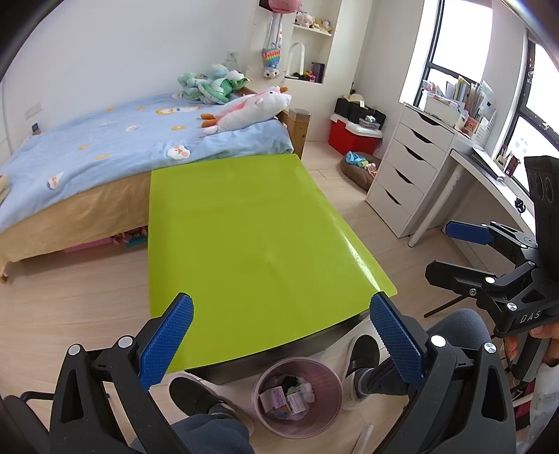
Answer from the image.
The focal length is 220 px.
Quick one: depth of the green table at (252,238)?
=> The depth is 44.7 centimetres.
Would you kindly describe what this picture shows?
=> A wide-angle view of a bedroom shows a bright green tabletop with a small round container of items below it, a bed with blue bedding and soft toys behind it, a white drawer unit and desk by the windows on the right, and black gripper parts with blue pads in the foreground.
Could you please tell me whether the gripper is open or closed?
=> The gripper is open.
